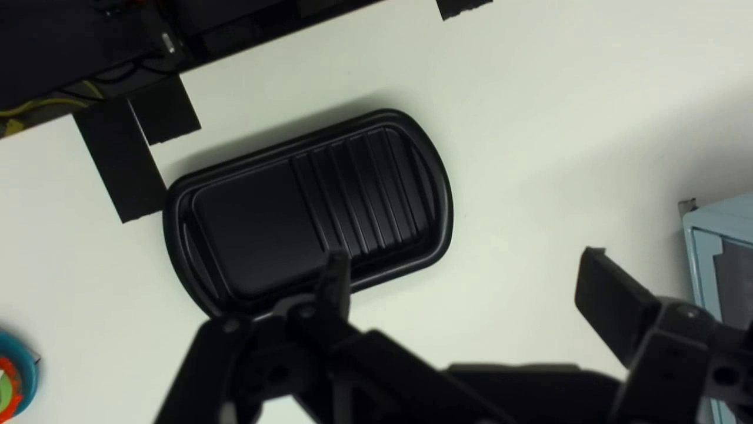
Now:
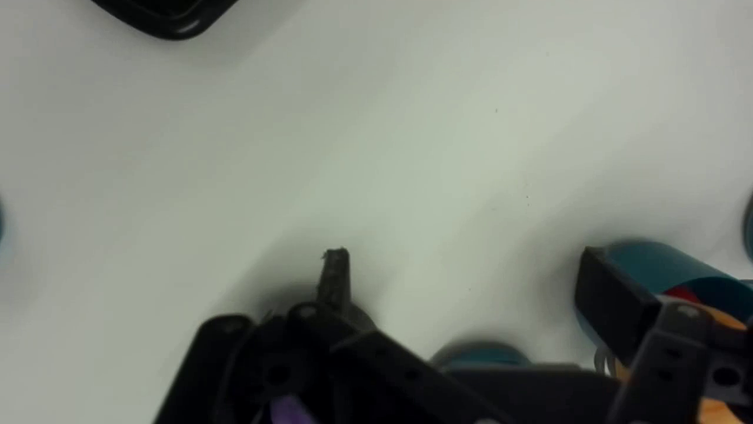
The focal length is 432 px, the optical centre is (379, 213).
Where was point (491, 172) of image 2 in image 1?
out of view
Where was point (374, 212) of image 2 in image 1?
out of view
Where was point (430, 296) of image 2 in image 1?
out of view
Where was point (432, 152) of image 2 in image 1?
out of view
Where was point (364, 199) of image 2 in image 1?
out of view
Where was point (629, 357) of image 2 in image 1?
on the gripper
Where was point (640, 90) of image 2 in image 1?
out of view
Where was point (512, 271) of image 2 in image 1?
out of view
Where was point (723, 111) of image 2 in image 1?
out of view
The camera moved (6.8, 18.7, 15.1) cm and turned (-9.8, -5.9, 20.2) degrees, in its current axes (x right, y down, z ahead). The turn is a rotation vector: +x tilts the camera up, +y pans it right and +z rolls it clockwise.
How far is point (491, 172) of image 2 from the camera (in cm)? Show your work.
Match in image 1: out of view, so can't triangulate
Depth by eye ≈ 35.3 cm
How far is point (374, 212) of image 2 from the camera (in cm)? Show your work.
Match in image 1: out of view, so can't triangulate
Depth by eye ≈ 35.5 cm
